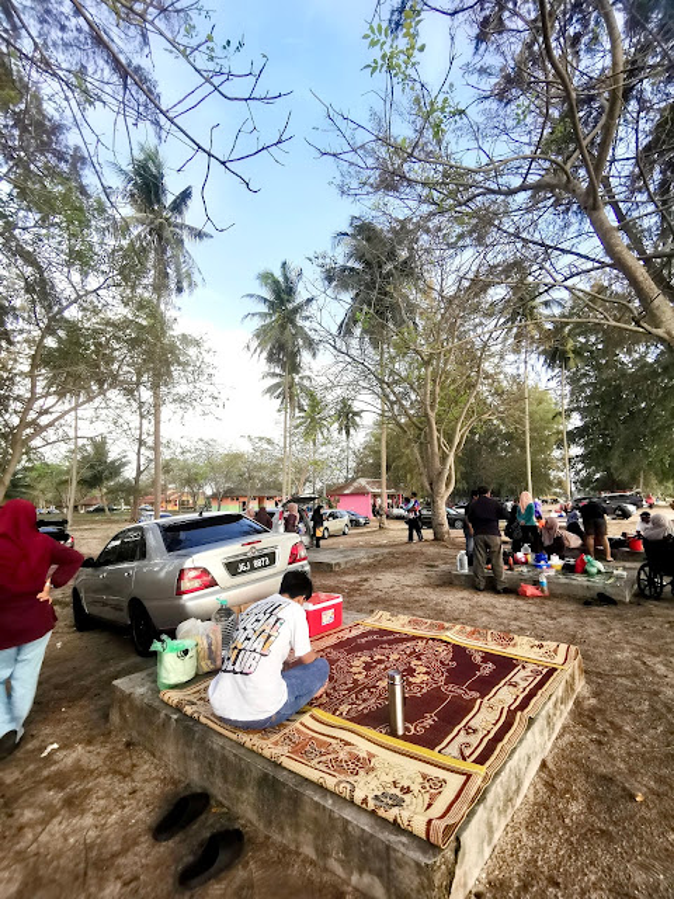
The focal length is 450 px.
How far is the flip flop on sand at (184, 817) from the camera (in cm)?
250.0
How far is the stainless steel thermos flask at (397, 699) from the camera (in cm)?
273.0
